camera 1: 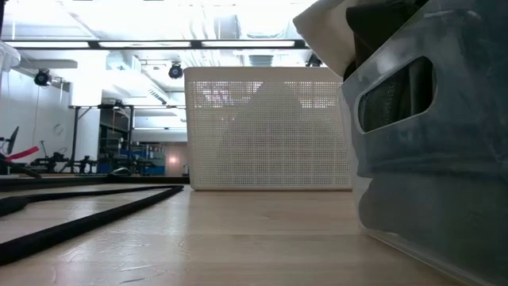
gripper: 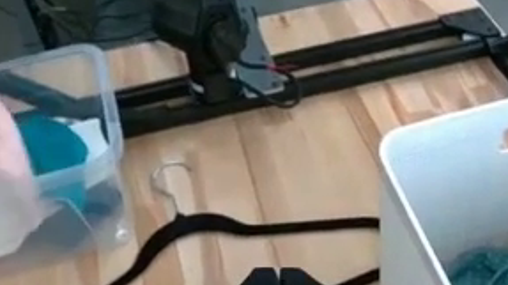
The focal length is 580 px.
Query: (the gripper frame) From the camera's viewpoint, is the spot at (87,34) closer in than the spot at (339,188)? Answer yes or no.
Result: No.
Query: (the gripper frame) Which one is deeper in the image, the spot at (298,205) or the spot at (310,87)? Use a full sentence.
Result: Looking at the spot at (310,87) and the spot at (298,205), the one further back is the spot at (310,87).
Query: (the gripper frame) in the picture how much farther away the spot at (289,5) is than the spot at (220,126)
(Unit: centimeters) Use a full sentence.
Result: Depth-wise, the spot at (289,5) exceeds the spot at (220,126) by 147.7 cm.
